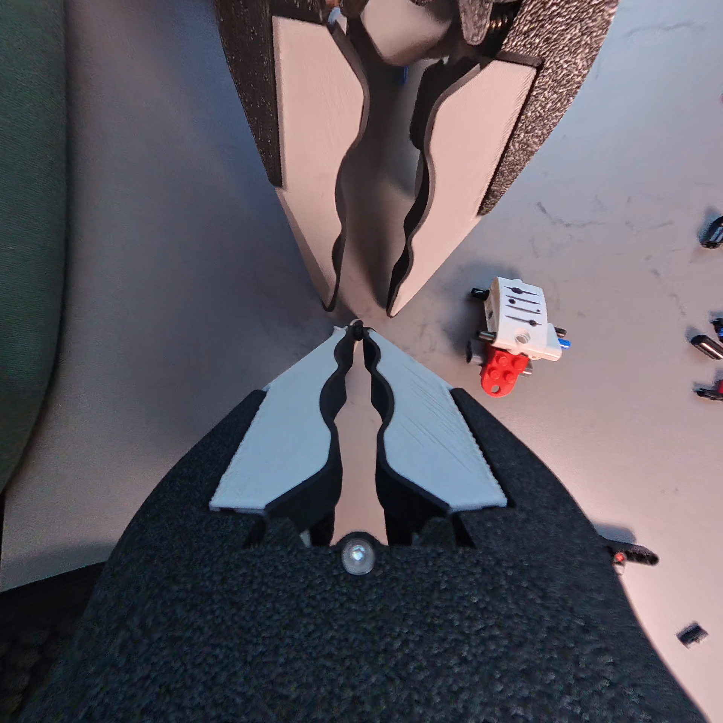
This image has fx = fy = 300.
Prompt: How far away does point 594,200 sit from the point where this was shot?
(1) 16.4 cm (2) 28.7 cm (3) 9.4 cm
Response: 1

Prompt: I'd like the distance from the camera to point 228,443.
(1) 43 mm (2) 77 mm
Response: 2

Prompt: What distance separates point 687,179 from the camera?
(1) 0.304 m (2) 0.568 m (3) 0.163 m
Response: 3

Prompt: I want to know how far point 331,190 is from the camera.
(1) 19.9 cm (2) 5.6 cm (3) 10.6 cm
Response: 3

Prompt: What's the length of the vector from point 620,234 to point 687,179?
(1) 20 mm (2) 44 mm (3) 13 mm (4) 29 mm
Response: 2

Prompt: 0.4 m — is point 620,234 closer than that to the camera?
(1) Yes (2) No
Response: 1

